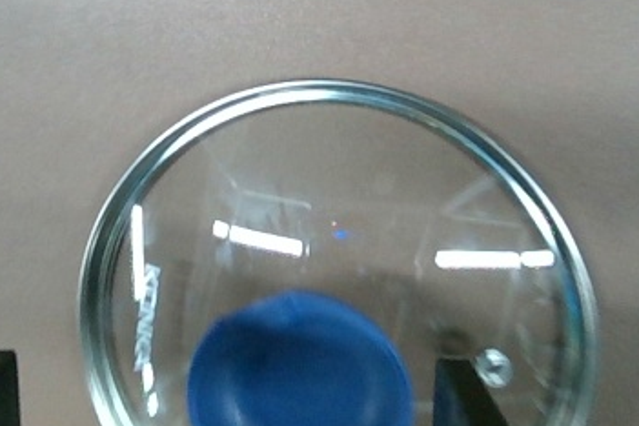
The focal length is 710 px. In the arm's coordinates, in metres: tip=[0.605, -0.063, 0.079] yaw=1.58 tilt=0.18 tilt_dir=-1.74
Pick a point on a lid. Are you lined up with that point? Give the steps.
Lid: pixel (315, 239)
Where the gripper would land: (255, 347)
Offset right in the image ~ 0.010 m
Offset up in the image ~ 0.020 m
Image right, in the arm's axes = (cos(yaw), sin(yaw)) = (cos(1.58), sin(1.58)) = (-0.009, 1.000)
Image up, in the arm's axes = (-sin(yaw), cos(yaw)) = (-1.000, -0.009)
Move = offset right * image right + offset up * image up = 0.010 * (-0.009, 1.000) + 0.020 * (-1.000, -0.009) = (-0.020, 0.010) m
Goal = tip + move = (0.605, -0.063) + (-0.020, 0.010) = (0.585, -0.053) m
Distance to move = sqrt((-0.020)**2 + 0.010**2) = 0.022 m
Lined up (within 0.02 m)? 0.022 >= 0.02, so no
